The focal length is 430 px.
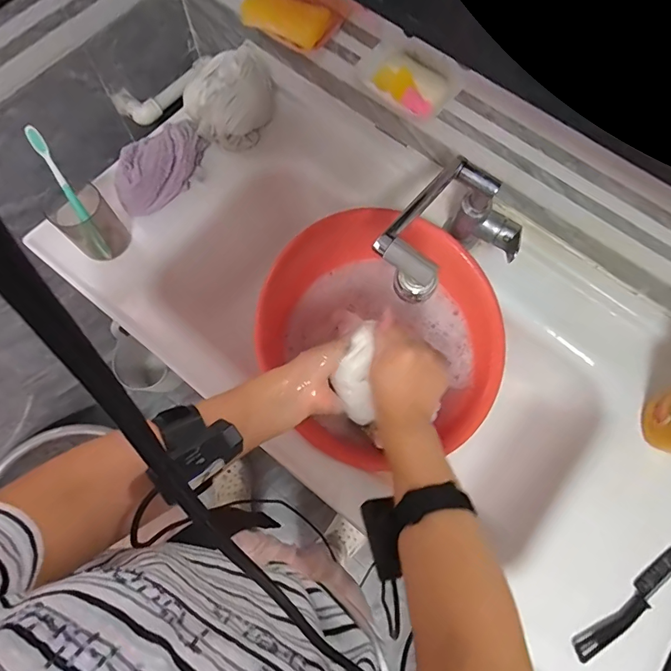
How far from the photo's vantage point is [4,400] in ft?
3.679

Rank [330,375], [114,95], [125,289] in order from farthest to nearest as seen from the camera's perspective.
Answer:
[114,95], [125,289], [330,375]

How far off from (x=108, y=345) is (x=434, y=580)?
1233 mm

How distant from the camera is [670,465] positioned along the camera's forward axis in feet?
1.882

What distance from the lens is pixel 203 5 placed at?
84.9 centimetres

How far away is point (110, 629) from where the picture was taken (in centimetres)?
20.8

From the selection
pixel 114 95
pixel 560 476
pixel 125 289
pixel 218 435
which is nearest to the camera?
pixel 218 435

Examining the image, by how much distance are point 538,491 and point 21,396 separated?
1.258m

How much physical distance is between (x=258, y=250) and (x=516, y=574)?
619mm

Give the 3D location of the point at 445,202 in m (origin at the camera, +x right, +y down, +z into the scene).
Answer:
(0.172, -0.207, 0.675)

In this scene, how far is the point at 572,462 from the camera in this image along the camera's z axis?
605 mm

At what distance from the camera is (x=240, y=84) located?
0.684 metres

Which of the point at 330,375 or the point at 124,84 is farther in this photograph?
the point at 124,84

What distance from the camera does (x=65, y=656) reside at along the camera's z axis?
19.0cm

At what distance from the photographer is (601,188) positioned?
55.1cm

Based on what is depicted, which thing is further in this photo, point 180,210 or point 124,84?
point 124,84

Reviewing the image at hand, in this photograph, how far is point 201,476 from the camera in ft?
1.101

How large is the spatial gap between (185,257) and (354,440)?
1.324 ft

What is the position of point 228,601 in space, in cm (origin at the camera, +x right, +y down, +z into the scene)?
(-7.2, 17.8, 29.0)

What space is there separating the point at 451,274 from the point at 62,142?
2.482ft

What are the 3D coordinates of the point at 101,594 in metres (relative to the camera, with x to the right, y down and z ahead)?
(-0.122, 0.135, 0.227)

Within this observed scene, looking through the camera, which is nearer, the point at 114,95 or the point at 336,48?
the point at 336,48

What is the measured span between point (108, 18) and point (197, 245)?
1.479 ft
